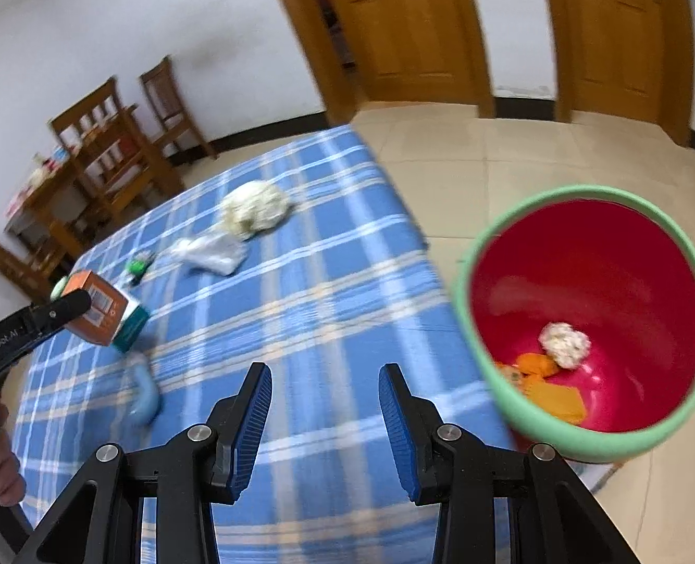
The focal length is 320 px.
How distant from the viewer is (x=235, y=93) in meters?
1.778

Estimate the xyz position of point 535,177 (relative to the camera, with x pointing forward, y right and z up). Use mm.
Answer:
(1068, 748, 411)

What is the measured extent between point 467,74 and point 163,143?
192.9 centimetres

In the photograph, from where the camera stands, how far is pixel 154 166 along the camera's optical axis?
4.514 feet

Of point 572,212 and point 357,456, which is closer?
point 357,456

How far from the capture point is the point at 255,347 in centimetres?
20.9

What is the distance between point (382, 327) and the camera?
0.191 meters

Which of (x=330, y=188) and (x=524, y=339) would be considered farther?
(x=524, y=339)

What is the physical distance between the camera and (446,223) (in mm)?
1039

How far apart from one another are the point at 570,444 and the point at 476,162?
4.319 ft

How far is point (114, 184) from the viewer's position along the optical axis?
1217 mm

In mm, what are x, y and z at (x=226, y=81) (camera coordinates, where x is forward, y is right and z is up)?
(1704, -769, 1320)

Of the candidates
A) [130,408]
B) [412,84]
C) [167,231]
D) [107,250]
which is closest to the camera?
[130,408]

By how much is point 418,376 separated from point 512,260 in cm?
19.9

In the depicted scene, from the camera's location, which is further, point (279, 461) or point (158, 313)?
point (158, 313)

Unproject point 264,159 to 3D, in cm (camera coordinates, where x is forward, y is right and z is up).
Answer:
(42.0, -11.5, 17.2)

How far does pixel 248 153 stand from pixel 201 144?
43.1 cm

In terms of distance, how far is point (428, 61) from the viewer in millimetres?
1541

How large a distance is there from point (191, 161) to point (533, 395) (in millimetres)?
2740

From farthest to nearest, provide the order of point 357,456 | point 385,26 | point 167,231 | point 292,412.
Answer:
point 385,26
point 167,231
point 292,412
point 357,456

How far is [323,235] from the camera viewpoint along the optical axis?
0.265 m

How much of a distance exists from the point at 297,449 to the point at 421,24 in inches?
79.43

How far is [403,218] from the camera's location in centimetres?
25.1
